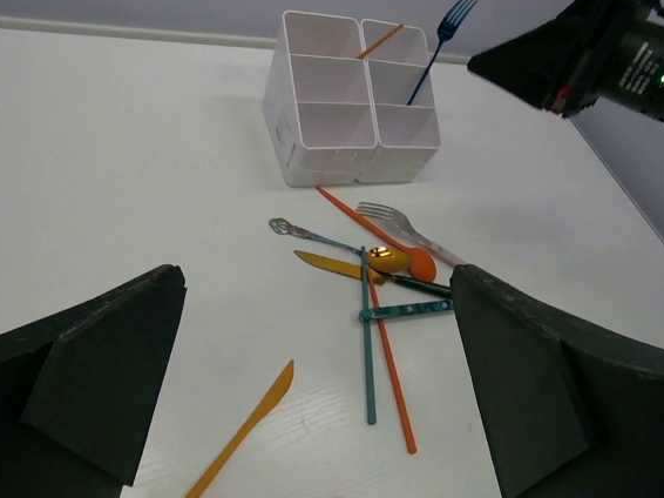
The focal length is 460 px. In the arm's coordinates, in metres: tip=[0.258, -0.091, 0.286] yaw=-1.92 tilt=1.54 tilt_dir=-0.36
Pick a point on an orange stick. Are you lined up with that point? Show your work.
Orange stick: pixel (373, 291)
Spot straight below the gripper: (213, 445)
Offset right in the image ≈ 0.143 m
Offset up in the image ≈ 0.157 m
Image right, in the arm's axes = (cos(yaw), sin(yaw)) = (cos(-1.92), sin(-1.92)) = (-0.342, -0.940)
Image up, in the arm's axes = (-sin(yaw), cos(yaw)) = (0.940, -0.342)
Move = offset right · image right + offset up · image up = 0.143 · (-0.342, -0.940) + 0.157 · (0.940, -0.342) = (0.099, -0.188) m
Target = tip + move = (0.258, -0.091) + (0.099, -0.188) = (0.357, -0.279) m
Length of the move = √(0.099² + (-0.188)²) = 0.212 m
Lined up (within 0.02 m)? 0.212 ≥ 0.02, so no
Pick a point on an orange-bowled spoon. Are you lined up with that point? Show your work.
Orange-bowled spoon: pixel (422, 269)
Spot straight below the gripper: (213, 445)
Offset right in the image ≈ 0.201 m
Offset up in the image ≈ 0.191 m
Image right, in the arm's axes = (cos(yaw), sin(yaw)) = (cos(-1.92), sin(-1.92)) = (-0.342, -0.940)
Image up, in the arm's axes = (-sin(yaw), cos(yaw)) = (0.940, -0.342)
Move = offset right · image right + offset up · image up = 0.201 · (-0.342, -0.940) + 0.191 · (0.940, -0.342) = (0.111, -0.254) m
Target = tip + move = (0.258, -0.091) + (0.111, -0.254) = (0.369, -0.345) m
Length of the move = √(0.111² + (-0.254)²) = 0.277 m
Lined up (within 0.02 m)? 0.277 ≥ 0.02, so no
